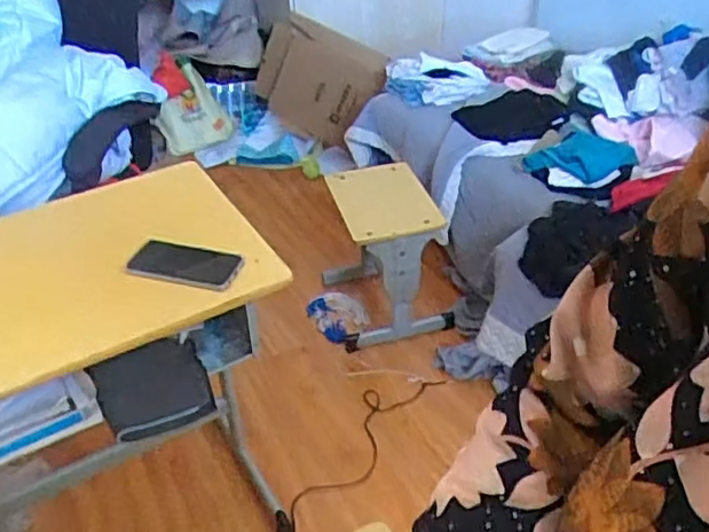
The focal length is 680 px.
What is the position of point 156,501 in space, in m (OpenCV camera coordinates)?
(-0.442, 0.526, 1.551)

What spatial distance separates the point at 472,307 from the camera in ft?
6.40

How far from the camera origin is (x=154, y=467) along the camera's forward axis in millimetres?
1570

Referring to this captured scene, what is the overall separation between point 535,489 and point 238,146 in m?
2.53

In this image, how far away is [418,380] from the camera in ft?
5.90

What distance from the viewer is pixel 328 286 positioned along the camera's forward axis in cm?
211.1

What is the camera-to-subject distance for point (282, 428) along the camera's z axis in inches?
63.95

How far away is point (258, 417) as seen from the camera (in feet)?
5.35

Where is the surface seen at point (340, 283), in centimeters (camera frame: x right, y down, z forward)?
(-4.1, 5.5, 211.1)

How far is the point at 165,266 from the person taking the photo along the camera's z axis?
3.641ft

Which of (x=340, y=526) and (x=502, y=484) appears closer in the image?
(x=502, y=484)

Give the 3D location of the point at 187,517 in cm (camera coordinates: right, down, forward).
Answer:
(-37.3, 56.2, 154.7)

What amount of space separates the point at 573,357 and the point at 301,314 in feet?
5.45

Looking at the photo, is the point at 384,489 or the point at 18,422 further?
the point at 384,489

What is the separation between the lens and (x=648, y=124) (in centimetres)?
189.2

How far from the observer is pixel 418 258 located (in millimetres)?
1775

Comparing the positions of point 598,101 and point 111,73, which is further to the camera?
point 598,101

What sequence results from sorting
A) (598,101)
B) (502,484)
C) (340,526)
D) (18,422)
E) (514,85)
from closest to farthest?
(502,484) < (18,422) < (340,526) < (598,101) < (514,85)

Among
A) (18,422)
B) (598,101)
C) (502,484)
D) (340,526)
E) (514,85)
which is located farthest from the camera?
(514,85)

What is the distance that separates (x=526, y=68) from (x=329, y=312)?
39.80 inches

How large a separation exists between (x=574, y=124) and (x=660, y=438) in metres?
1.81

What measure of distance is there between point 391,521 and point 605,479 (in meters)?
1.28

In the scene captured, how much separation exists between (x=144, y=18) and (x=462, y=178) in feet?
4.49
